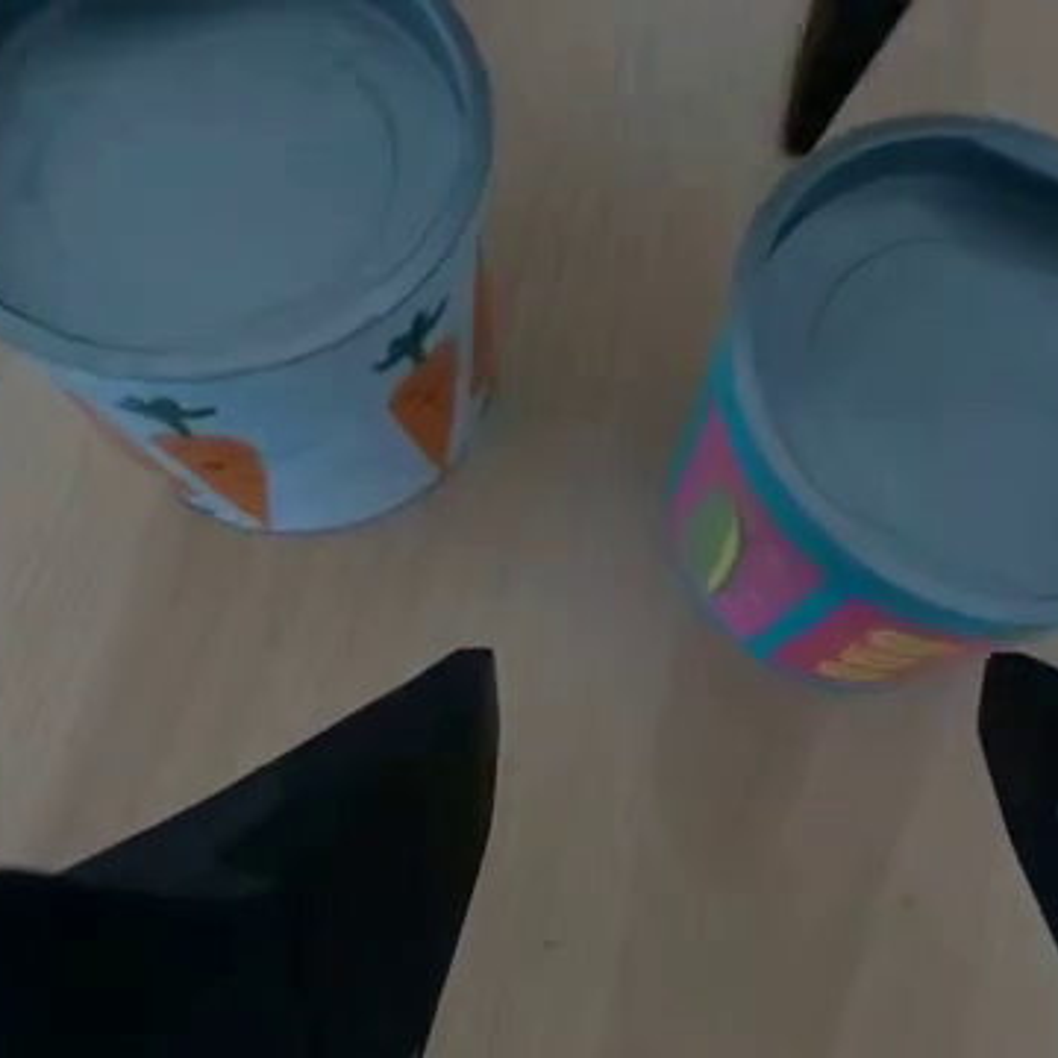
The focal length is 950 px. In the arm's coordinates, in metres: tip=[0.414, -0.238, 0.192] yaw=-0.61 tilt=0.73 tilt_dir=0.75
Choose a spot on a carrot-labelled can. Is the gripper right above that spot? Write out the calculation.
Carrot-labelled can: pixel (192, 239)
Spot straight below the gripper: (678, 760)
Gap right in the image ≈ -0.067 m
Gap up in the image ≈ 0.050 m
Image right, in the arm's axes = (cos(yaw), sin(yaw)) = (cos(-0.61), sin(-0.61)) = (0.820, -0.573)
Image up, in the arm's axes = (-sin(yaw), cos(yaw)) = (0.573, 0.820)
Move = gap right × image right + gap up × image up = -0.067 × (0.820, -0.573) + 0.050 × (0.573, 0.820) = (-0.026, 0.079) m
New position = tip + move = (0.414, -0.238) + (-0.026, 0.079) = (0.388, -0.159) m
Length of the move = √((-0.026)² + 0.079²) = 0.083 m
Lined up (within 0.02 m)? 0.083 ≥ 0.02, so no
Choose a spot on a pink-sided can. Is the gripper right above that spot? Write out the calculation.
Pink-sided can: pixel (974, 398)
Spot straight below the gripper: (678, 760)
Gap right in the image ≈ 0.027 m
Gap up in the image ≈ 0.038 m
Image right, in the arm's axes = (cos(yaw), sin(yaw)) = (cos(-0.61), sin(-0.61)) = (0.820, -0.573)
Image up, in the arm's axes = (-sin(yaw), cos(yaw)) = (0.573, 0.820)
Move = gap right × image right + gap up × image up = 0.027 × (0.820, -0.573) + 0.038 × (0.573, 0.820) = (0.044, 0.016) m
New position = tip + move = (0.414, -0.238) + (0.044, 0.016) = (0.458, -0.222) m
Length of the move = √(0.044² + 0.016²) = 0.047 m
Lined up (within 0.02 m)? 0.047 ≥ 0.02, so no
